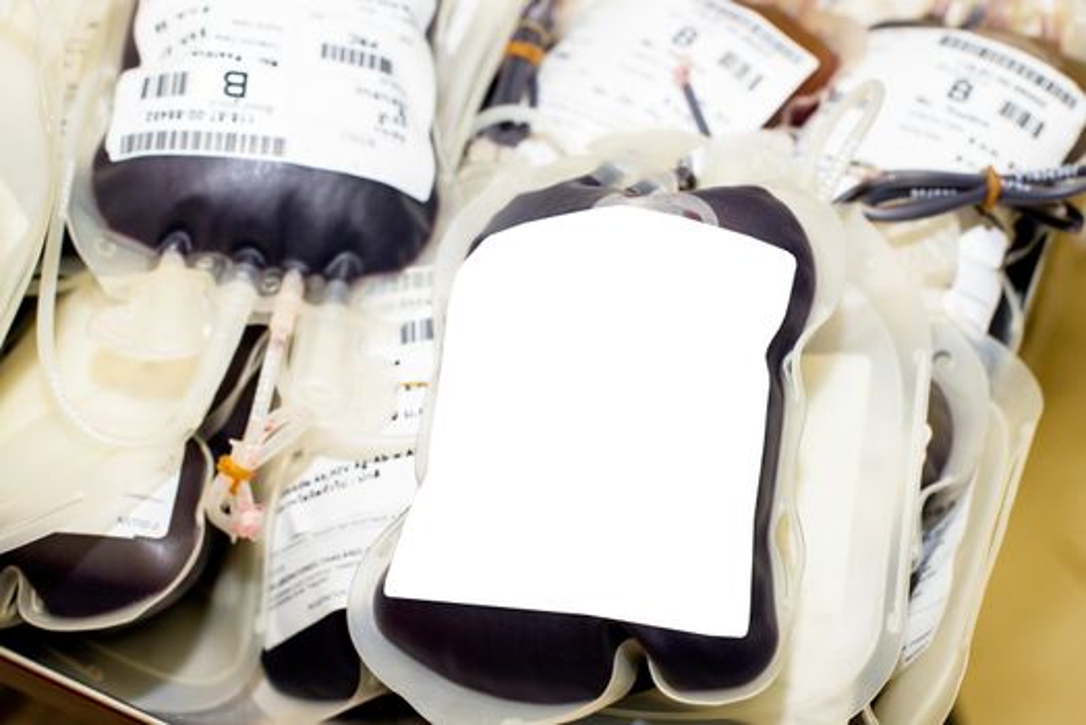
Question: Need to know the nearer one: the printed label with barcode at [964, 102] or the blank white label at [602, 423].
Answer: The blank white label

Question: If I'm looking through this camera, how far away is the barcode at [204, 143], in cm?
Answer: 56.0 cm

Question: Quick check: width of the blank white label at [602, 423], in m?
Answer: 0.105 m

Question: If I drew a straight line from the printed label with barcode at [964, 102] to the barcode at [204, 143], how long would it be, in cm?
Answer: 25.2 cm

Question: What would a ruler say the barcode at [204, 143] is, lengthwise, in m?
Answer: 0.047 m

